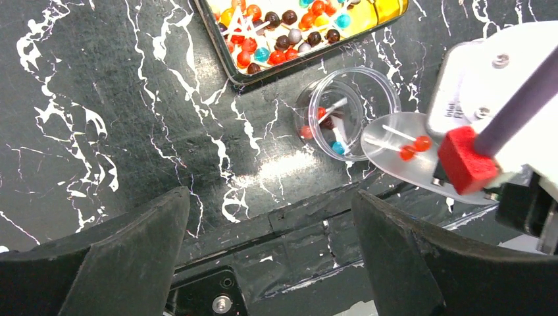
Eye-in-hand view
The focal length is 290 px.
- Can the camera see the black marbled table right now? (yes/no)
- yes
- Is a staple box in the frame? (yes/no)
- no
